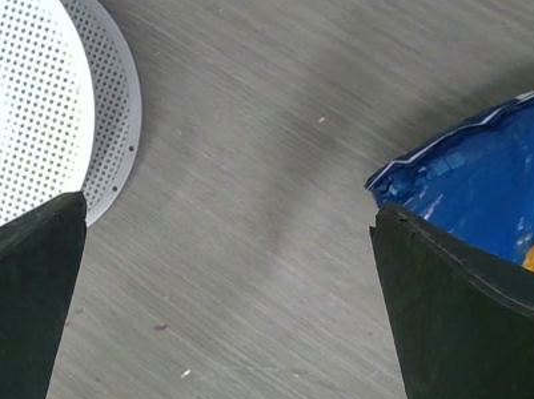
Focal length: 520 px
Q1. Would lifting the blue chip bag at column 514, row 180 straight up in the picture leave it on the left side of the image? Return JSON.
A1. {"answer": "no"}

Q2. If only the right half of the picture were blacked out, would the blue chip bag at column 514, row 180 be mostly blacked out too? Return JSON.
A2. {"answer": "yes"}

